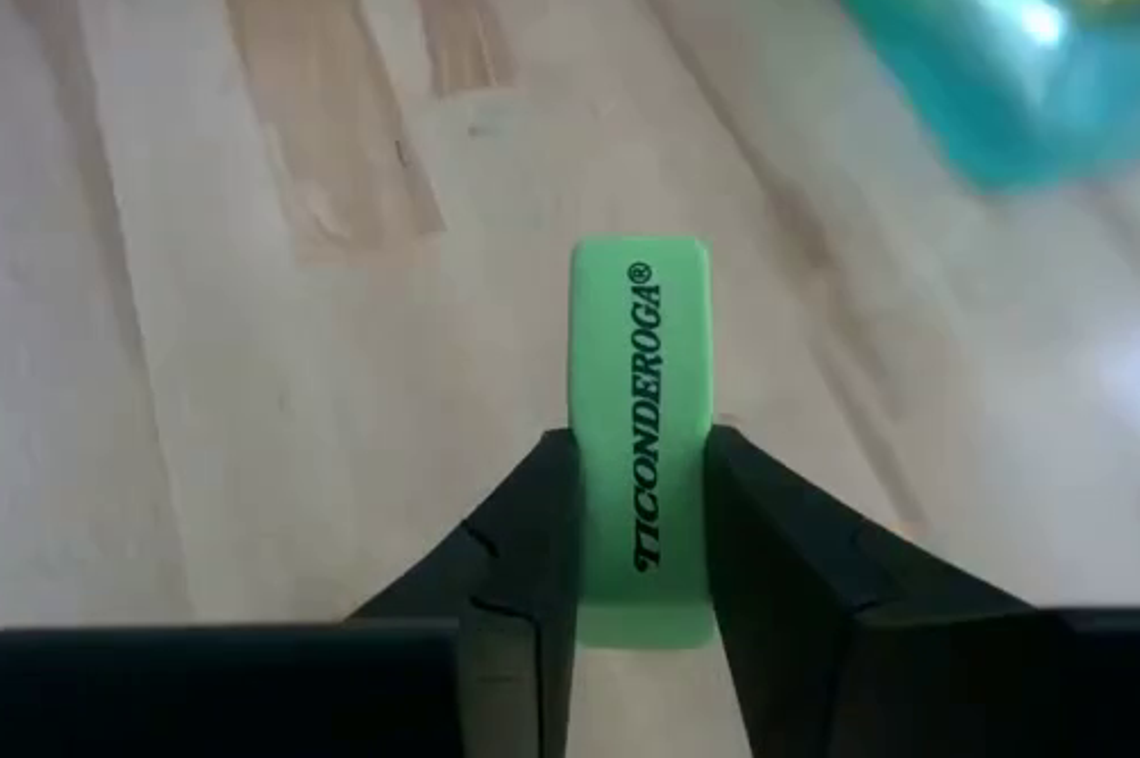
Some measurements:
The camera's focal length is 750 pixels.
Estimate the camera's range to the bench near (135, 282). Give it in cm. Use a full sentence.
From the lens, the bench near (135, 282) is about 20.4 cm away.
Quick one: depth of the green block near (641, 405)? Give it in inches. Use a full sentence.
The camera sees the green block near (641, 405) at a depth of 4.1 in.
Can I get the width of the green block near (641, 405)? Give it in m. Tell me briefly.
Measured across, the green block near (641, 405) comes to 0.018 m.
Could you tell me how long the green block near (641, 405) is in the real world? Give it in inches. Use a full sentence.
Along its longest axis, the green block near (641, 405) measures 2.3 in.
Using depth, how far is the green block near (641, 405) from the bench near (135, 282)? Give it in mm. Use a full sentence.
The vector from the green block near (641, 405) to the bench near (135, 282) has a length of 167 mm.
